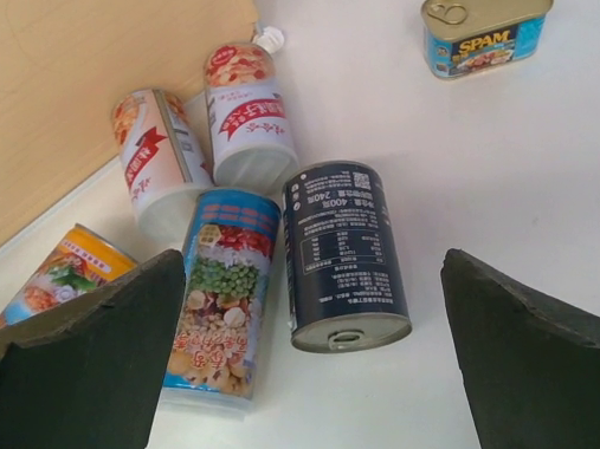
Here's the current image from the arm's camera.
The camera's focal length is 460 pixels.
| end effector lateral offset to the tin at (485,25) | 5.5 inches to the right |
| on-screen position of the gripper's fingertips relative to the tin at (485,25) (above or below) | below |
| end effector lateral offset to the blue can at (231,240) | 2.1 inches to the left |
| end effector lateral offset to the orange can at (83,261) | 6.2 inches to the left |
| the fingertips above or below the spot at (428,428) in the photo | above |
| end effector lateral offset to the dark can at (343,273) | 0.7 inches to the right |
